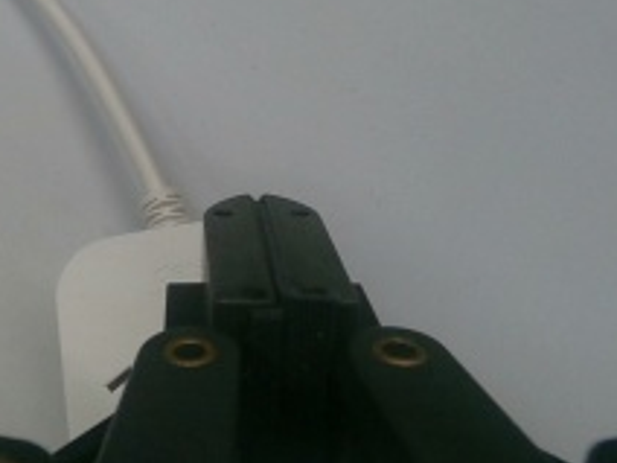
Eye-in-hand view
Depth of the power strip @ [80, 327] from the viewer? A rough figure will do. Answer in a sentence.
The camera sees the power strip @ [80, 327] at a depth of 0.15 m.
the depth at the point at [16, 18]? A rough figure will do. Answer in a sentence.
Measured from the camera, the point at [16, 18] is 0.23 m away.
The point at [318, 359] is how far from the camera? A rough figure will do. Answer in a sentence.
The depth of the point at [318, 359] is 0.08 m.
